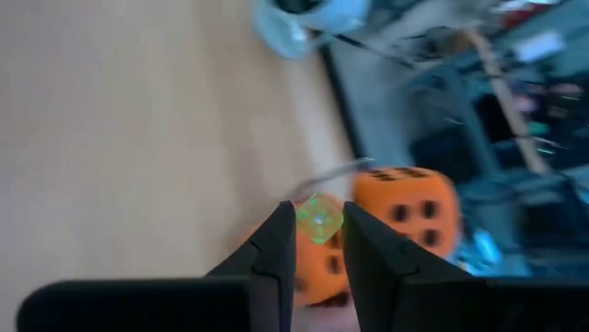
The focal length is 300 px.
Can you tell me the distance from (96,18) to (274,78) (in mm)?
216

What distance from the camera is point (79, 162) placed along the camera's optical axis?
0.227 metres

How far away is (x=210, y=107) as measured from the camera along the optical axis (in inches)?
12.98

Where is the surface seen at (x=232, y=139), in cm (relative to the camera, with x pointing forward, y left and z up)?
(33.6, 6.8, 2.8)

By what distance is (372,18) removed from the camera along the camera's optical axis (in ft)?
10.600

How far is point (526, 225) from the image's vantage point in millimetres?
3017

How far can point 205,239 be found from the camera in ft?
0.903

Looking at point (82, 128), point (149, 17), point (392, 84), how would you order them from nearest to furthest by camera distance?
point (82, 128) → point (149, 17) → point (392, 84)

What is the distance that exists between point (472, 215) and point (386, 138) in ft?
5.053

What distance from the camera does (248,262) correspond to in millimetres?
63

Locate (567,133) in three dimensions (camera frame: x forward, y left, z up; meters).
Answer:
(2.526, -2.333, 0.264)

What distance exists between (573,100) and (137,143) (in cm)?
341.9

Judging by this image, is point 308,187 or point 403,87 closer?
point 308,187

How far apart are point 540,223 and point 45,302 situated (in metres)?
3.864

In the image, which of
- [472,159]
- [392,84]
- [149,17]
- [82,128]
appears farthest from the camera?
[392,84]

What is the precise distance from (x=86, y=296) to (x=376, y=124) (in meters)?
2.556

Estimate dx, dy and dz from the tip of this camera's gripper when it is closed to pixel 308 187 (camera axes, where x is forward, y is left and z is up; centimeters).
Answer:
(28.6, -1.0, -1.2)

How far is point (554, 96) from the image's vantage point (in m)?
2.575

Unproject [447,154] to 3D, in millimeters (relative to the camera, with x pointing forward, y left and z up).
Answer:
(2573, -1334, 86)

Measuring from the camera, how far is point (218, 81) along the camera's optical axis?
0.350 meters

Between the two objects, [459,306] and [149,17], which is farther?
[149,17]

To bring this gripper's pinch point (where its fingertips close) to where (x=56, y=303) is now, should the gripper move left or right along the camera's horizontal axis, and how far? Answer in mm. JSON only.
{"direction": "left", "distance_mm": 38}

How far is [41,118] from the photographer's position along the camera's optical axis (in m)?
0.220

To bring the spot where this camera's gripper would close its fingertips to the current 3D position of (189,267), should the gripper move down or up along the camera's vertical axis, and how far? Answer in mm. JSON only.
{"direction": "down", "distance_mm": 70}

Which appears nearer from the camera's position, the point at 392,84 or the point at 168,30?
the point at 168,30

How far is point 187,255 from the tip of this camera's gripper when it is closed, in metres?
0.192

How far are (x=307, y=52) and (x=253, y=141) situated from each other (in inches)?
9.16
